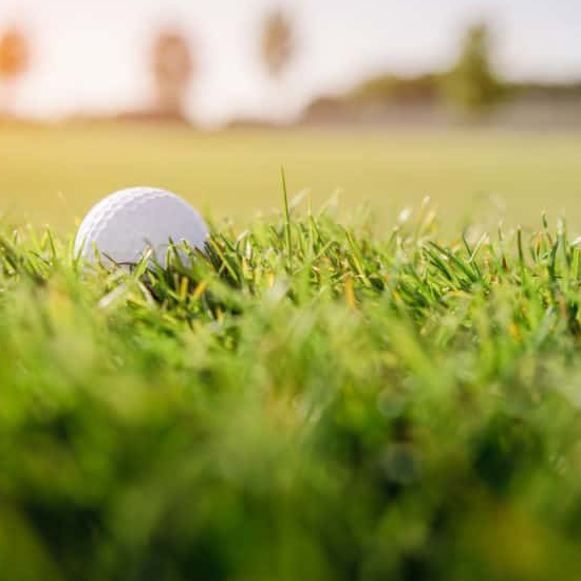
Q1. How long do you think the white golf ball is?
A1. 4.2 centimetres.

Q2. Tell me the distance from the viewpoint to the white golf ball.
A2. 29.7 centimetres.

